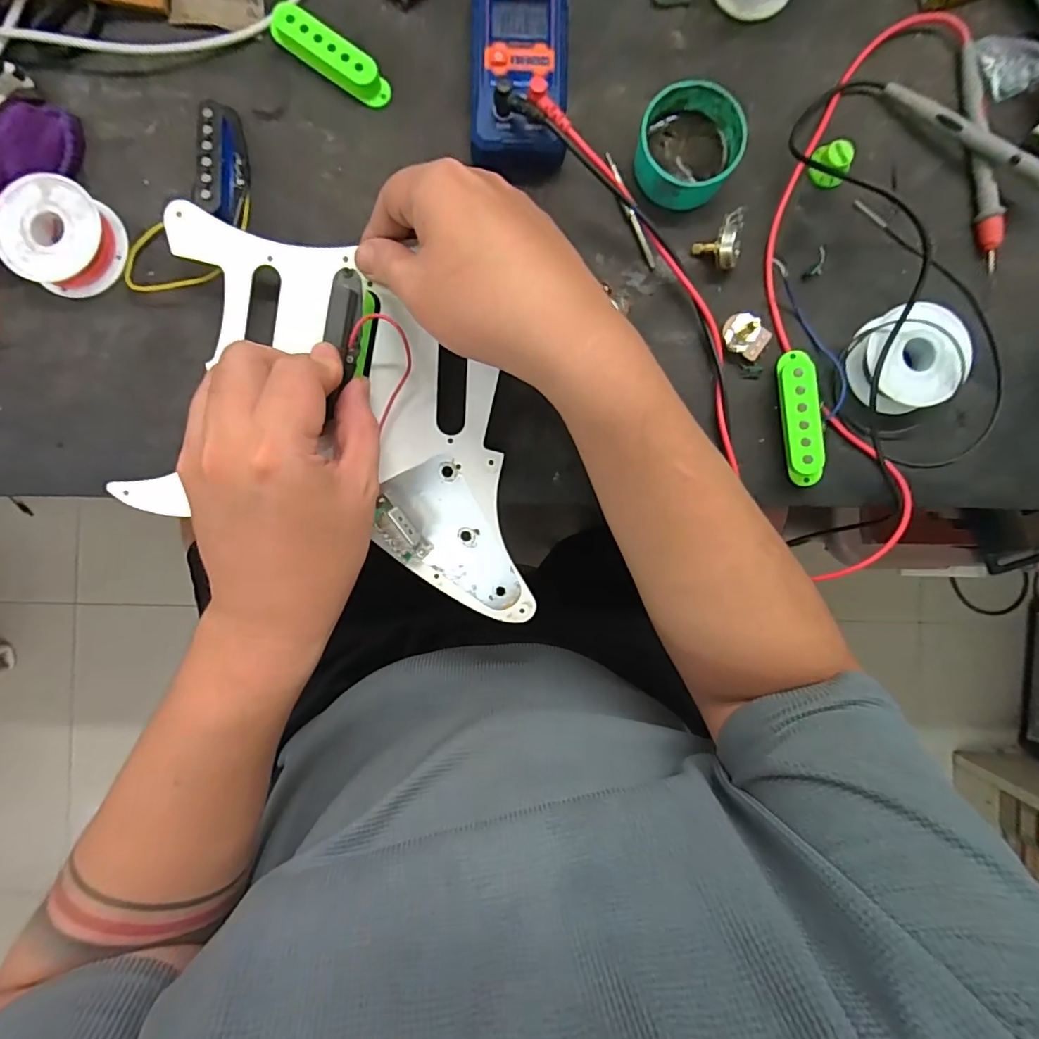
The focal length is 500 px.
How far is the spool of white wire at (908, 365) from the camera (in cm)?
30.6
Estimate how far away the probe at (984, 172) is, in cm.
31.2
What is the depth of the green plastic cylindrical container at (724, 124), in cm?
30.5
